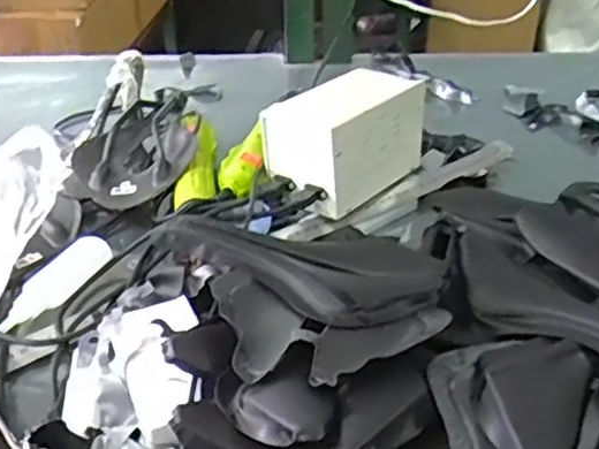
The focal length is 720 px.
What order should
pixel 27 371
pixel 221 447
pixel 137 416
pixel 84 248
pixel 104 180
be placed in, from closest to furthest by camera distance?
pixel 221 447, pixel 137 416, pixel 27 371, pixel 84 248, pixel 104 180

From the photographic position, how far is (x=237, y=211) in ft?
2.29

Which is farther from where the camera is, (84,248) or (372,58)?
(372,58)

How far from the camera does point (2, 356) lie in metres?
0.56

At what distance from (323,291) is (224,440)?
0.14 m

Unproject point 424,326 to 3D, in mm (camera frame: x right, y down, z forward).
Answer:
(87, 71, 503)

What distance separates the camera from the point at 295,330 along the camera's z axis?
49.8 cm

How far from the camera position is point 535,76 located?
3.418 feet

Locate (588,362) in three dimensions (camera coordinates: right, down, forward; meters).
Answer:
(0.196, 0.093, 0.492)

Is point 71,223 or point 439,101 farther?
point 439,101

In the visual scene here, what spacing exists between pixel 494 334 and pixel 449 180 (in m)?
0.25

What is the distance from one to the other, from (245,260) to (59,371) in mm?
169

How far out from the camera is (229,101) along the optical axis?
3.200ft

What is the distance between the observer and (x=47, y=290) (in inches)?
24.84

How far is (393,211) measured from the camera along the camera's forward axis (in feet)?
2.38

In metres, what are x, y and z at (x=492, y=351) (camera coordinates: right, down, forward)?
(0.135, 0.089, 0.507)

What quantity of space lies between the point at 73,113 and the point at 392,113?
0.44m

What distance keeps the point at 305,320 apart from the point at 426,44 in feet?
7.66

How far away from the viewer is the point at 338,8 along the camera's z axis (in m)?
1.01

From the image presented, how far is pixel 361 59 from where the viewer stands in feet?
3.45

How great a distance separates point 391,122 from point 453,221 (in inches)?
5.14

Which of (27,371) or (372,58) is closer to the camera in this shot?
(27,371)

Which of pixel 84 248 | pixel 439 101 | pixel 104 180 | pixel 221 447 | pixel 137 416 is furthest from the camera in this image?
pixel 439 101
